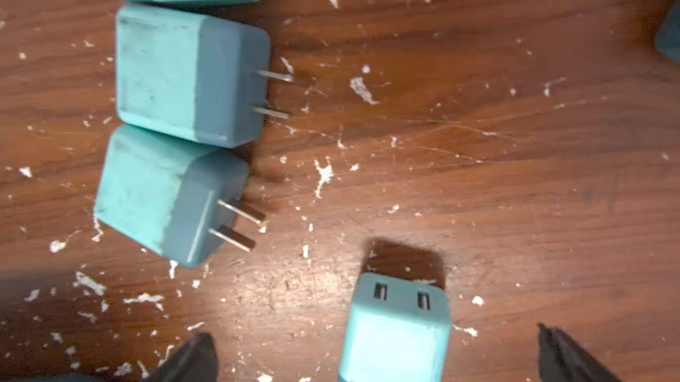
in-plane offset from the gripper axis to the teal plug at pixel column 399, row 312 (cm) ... right 1.4, then down 2.4
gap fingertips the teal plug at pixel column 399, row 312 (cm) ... 4.4
